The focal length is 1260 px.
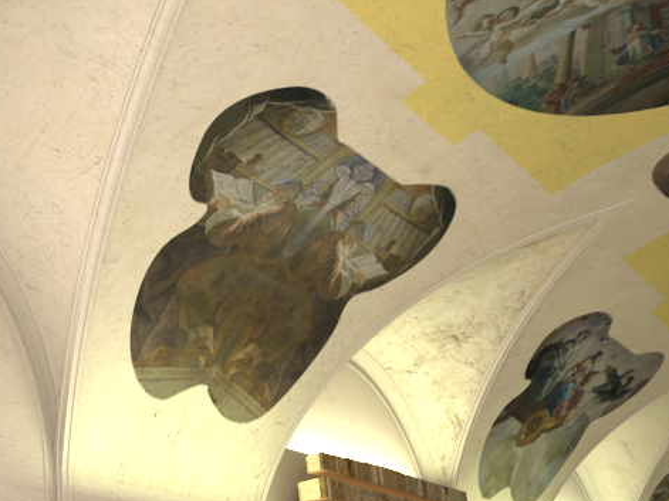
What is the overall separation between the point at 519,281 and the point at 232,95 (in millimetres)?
6429

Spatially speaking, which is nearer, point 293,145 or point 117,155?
point 117,155

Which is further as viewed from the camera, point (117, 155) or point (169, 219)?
point (169, 219)

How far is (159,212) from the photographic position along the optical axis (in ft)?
35.1

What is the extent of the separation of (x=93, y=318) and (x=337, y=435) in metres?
5.52

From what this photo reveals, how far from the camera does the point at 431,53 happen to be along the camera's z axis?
11.0 metres

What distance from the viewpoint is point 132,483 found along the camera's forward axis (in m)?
11.5

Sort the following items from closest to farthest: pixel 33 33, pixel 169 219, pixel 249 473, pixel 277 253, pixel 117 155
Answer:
pixel 33 33, pixel 117 155, pixel 169 219, pixel 277 253, pixel 249 473

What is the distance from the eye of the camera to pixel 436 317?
52.6 feet

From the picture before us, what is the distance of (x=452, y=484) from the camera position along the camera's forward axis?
17.2 meters

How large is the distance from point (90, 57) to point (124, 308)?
241 cm

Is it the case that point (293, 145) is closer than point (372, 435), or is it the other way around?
point (293, 145)

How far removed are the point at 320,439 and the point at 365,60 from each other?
5826mm

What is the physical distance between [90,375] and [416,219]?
13.1 feet

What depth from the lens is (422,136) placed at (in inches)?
474

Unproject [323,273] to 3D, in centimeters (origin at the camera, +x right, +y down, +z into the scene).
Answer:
(-12, 23, 1279)

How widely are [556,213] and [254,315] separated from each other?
158 inches

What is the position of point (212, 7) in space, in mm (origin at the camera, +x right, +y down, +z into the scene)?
(-917, -1814, 9496)

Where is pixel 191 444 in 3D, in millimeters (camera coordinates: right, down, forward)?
(-1400, 1898, 12180)

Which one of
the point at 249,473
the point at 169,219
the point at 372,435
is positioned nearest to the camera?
the point at 169,219

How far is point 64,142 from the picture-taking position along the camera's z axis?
33.0ft

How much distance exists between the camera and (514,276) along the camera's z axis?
15.6 meters

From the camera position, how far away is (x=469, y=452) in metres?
17.2
